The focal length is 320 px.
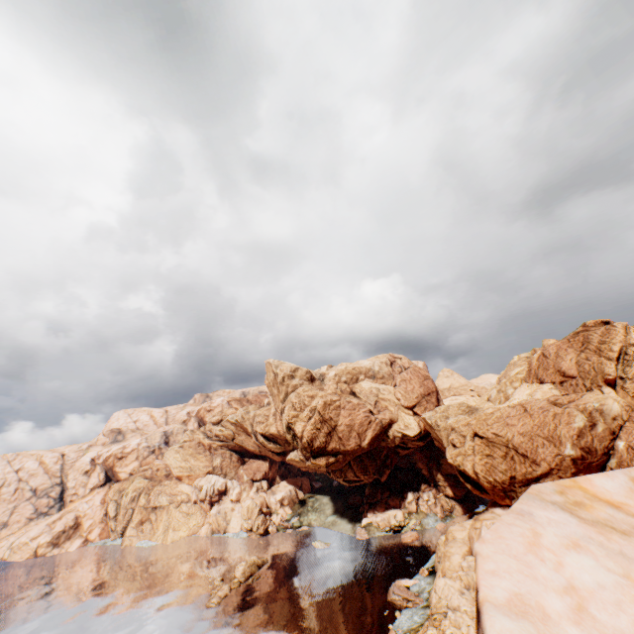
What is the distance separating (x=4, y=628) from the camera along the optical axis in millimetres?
54906

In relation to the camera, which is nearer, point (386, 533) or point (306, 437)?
point (306, 437)

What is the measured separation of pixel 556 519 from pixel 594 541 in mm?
461

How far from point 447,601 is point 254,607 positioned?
31426mm

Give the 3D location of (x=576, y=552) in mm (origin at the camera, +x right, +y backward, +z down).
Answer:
(3454, -4227, 3137)

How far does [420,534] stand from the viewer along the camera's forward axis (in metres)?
72.6

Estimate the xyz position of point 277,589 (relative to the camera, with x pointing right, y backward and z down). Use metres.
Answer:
(-7.00, -56.72, 48.83)

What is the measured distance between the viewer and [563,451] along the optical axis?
44844 mm

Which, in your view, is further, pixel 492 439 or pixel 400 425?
pixel 400 425

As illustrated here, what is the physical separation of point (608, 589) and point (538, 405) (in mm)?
57438

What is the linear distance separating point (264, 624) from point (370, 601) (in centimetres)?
1675

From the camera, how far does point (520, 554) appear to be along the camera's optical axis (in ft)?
14.1

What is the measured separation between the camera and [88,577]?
234ft

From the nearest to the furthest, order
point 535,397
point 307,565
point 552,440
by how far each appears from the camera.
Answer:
point 552,440 < point 535,397 < point 307,565

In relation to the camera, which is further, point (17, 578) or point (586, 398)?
point (17, 578)

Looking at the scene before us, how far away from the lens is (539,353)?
60719 millimetres

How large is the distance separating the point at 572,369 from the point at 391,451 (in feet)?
143

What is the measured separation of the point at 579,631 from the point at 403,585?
63.2 metres

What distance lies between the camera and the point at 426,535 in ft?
235

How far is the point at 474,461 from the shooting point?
52188mm

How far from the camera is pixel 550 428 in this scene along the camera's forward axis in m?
46.7

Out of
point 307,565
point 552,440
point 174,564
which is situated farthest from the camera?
point 174,564

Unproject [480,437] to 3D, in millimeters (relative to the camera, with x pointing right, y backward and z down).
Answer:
(27088, -52375, 19886)
